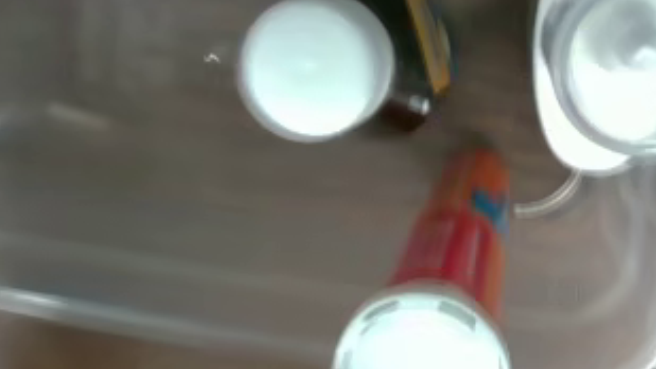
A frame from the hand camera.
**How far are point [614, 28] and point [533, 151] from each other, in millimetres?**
Roughly 149 millimetres.

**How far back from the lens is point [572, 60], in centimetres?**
Roughly 11 centimetres.

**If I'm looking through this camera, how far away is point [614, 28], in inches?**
Roughly 4 inches.

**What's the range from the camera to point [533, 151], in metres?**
Roughly 0.25 metres.

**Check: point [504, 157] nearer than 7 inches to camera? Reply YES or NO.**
NO.

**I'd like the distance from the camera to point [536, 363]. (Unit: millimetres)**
Roughly 275 millimetres.

